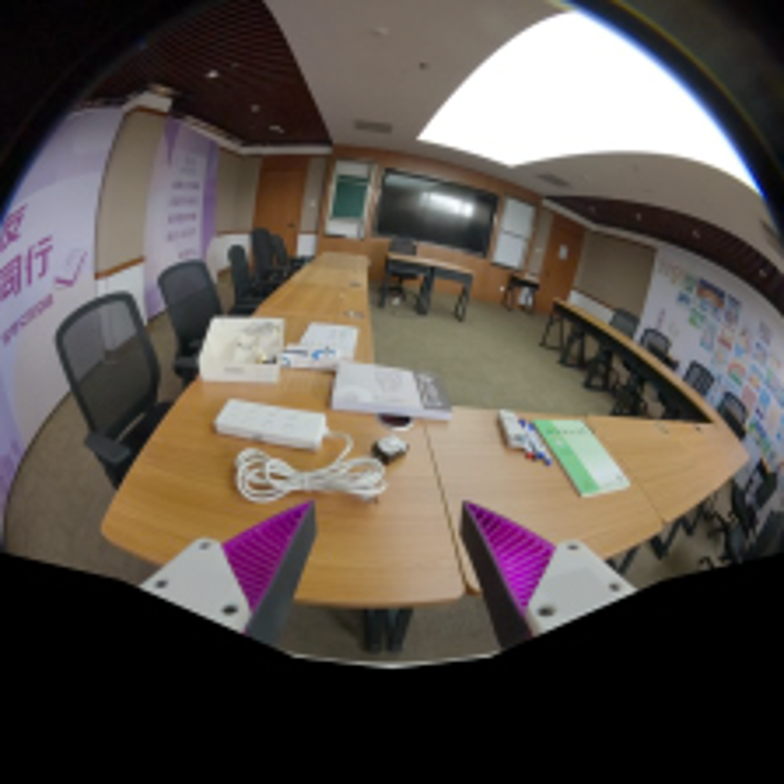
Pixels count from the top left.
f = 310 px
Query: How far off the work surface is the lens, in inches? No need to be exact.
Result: About 16 in
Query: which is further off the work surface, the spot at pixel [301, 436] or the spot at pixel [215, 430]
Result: The spot at pixel [301, 436]
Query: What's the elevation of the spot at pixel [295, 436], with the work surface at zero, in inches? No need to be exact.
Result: About 1 in
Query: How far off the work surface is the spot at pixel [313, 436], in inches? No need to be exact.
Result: About 1 in
